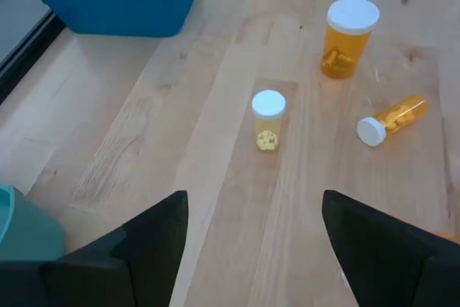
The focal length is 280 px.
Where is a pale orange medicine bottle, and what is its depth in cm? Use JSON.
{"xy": [353, 14], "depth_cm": 25.2}
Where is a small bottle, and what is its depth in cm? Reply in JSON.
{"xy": [377, 126], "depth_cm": 23.7}
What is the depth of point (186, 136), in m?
0.284
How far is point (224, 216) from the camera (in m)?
0.239
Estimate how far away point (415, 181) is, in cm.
23.6
